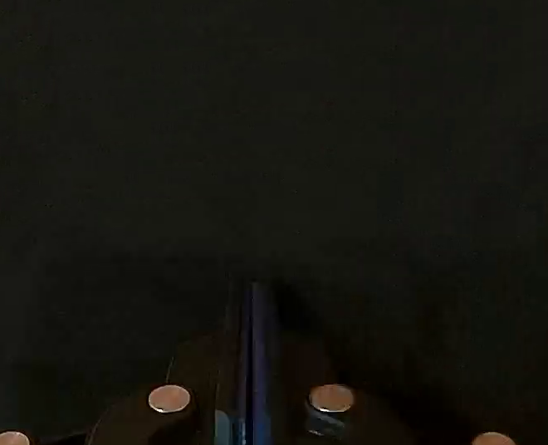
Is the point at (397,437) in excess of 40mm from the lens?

yep

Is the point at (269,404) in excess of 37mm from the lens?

yep

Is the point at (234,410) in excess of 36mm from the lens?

yep

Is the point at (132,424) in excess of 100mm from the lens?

nope

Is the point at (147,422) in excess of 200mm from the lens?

nope

